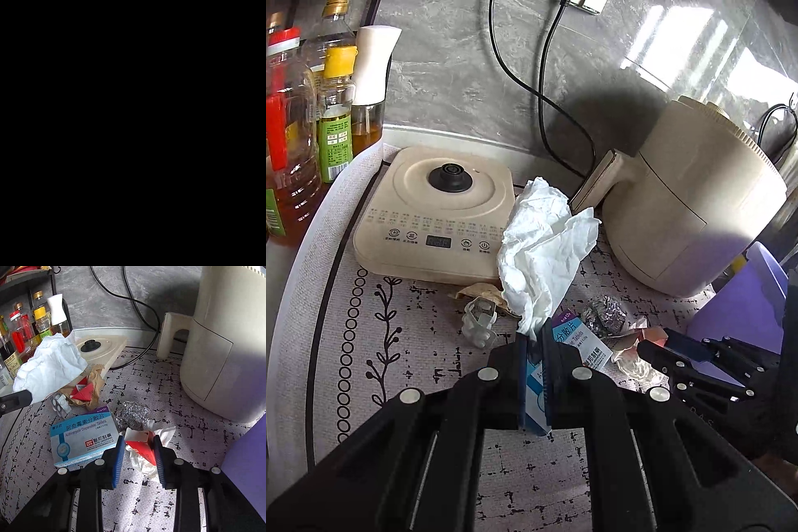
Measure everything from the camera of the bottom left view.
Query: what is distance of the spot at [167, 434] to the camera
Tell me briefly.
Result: Estimated at 16.2 cm.
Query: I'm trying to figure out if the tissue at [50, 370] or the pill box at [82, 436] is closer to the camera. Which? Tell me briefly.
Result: The tissue is in front.
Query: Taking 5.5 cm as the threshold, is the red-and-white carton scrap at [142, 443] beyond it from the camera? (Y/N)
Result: Y
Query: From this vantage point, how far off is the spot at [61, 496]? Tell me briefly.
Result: Approximately 4.3 cm.
